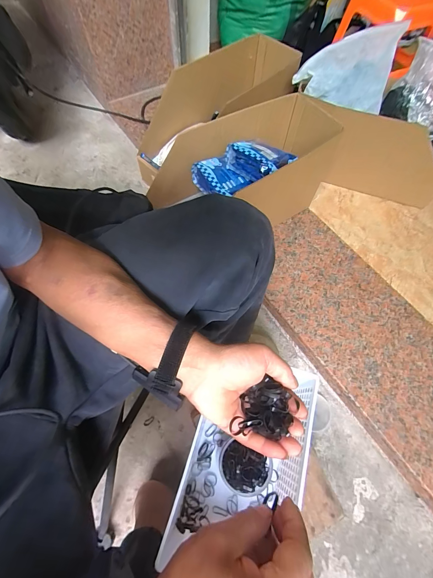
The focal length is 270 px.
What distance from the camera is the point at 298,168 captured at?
58.8 centimetres

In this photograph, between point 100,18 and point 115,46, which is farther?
point 115,46

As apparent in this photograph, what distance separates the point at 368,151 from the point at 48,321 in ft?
3.15

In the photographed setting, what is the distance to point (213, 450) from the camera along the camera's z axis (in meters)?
0.47

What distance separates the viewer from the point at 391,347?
26.08 inches

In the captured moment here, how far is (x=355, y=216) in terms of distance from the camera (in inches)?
35.04

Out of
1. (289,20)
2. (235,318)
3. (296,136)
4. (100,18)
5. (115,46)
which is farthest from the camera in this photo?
(289,20)

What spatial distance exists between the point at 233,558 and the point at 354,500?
0.56 m

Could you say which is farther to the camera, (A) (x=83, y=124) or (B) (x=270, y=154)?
(A) (x=83, y=124)

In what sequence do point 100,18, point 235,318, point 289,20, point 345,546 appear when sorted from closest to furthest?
point 235,318, point 345,546, point 100,18, point 289,20

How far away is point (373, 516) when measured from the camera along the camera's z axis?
0.57 meters

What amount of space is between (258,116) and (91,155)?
657 mm

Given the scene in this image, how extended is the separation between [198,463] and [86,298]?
35.3cm

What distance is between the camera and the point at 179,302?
314 millimetres

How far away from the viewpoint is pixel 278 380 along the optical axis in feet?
0.99

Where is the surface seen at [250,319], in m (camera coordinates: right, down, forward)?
(0.057, 0.052, 0.450)

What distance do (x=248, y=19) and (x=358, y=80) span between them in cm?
52.3

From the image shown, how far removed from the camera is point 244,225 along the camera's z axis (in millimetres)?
297

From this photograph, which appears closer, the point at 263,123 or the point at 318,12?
the point at 263,123

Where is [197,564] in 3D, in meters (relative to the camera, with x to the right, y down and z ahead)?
(-0.013, 0.187, 0.184)

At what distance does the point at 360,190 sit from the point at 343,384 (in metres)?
0.70

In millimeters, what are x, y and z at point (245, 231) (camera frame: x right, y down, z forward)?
(32, -63, 296)

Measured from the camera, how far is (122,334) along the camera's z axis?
28.3 centimetres
